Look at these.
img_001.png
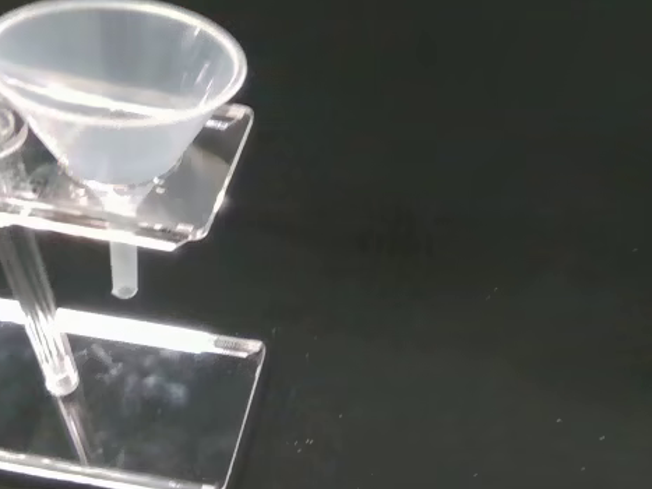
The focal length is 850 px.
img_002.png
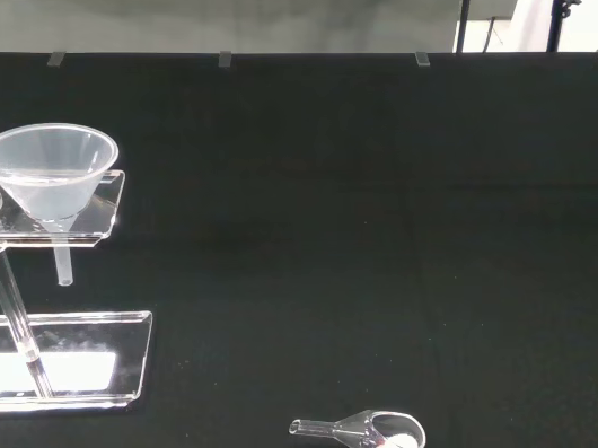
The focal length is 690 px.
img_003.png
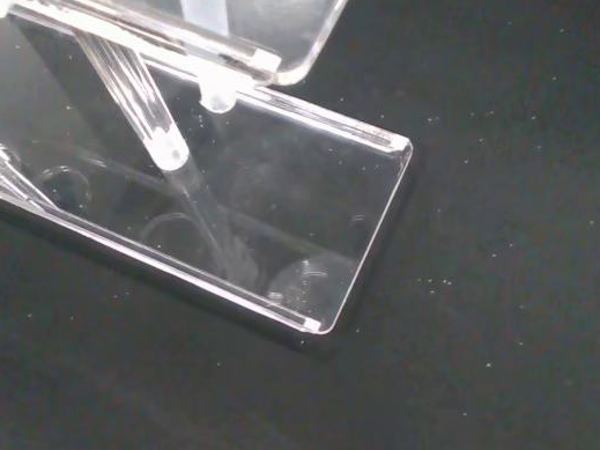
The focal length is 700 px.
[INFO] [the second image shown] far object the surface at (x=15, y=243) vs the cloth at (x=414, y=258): the cloth at (x=414, y=258)
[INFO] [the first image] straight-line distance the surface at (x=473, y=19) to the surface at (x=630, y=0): 0.15m
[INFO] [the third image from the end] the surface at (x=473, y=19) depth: 0.74m
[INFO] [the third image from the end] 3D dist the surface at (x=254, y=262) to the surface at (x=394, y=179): 0.12m
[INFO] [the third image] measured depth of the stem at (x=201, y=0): 0.14m
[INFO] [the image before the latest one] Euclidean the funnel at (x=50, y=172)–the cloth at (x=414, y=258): 0.38m
